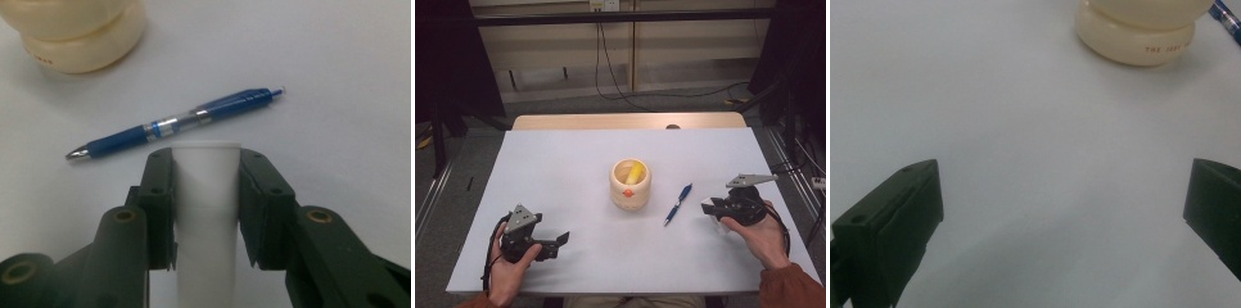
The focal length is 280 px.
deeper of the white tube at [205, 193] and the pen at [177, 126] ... the pen
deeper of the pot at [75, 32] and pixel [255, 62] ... pixel [255, 62]
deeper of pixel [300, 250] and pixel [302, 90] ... pixel [302, 90]
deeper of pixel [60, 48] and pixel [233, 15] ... pixel [233, 15]
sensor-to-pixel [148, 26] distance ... 24 cm
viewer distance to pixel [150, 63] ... 22 cm
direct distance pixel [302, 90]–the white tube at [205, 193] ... 14 cm
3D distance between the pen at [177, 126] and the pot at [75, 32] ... 9 cm
